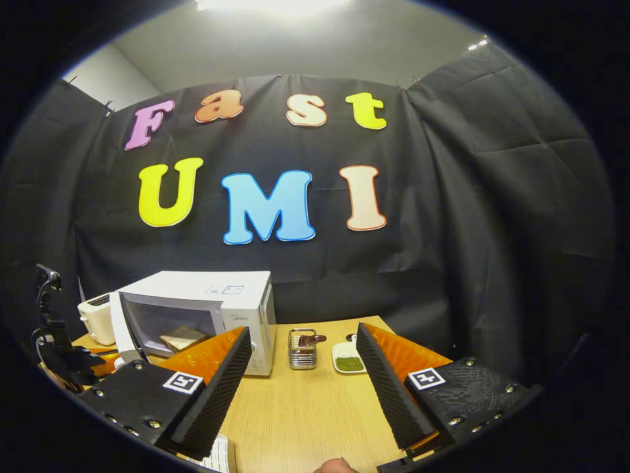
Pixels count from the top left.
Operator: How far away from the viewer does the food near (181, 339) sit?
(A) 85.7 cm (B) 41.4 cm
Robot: B
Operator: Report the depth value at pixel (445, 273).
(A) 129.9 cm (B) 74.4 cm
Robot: B
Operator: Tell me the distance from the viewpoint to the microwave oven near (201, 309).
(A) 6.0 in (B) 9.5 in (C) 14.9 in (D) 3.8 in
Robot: C
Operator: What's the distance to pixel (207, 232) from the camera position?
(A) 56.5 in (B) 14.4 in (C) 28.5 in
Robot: C
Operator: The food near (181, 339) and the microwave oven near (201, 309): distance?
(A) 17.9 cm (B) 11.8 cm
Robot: A
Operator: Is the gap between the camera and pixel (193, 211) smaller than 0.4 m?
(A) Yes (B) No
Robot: B
